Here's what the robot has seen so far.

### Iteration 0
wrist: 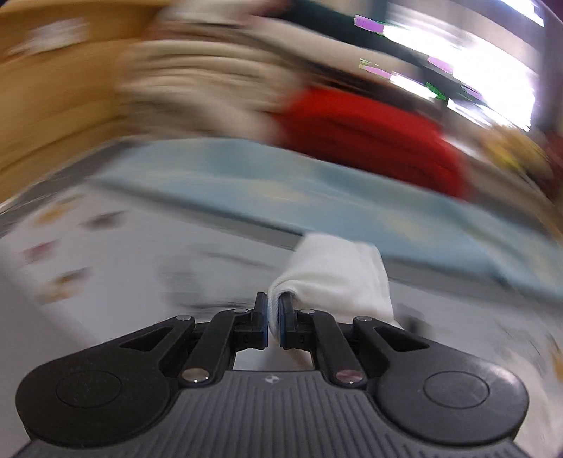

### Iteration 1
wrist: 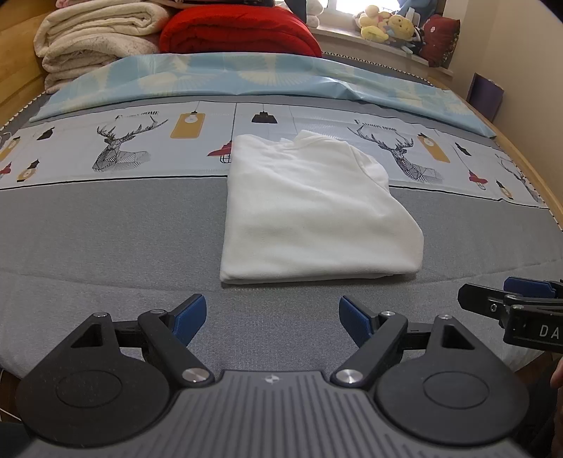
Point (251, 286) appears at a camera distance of 11.7 inches.
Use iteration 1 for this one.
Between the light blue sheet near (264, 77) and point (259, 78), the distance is 0.8 inches.
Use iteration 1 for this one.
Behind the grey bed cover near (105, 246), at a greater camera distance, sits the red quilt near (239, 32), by 14.5 inches.
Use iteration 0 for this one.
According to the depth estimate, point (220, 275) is 16.2 inches from the camera.
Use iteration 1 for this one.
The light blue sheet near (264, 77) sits 27.4 inches from the camera.
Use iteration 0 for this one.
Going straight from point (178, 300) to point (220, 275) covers 3.2 inches.
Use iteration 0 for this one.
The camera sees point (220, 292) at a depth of 15.2 inches.
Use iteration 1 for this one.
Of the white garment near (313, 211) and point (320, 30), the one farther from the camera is point (320, 30).
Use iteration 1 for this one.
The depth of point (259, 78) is 27.2 inches.
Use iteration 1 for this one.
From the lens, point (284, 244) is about 11.9 inches away.
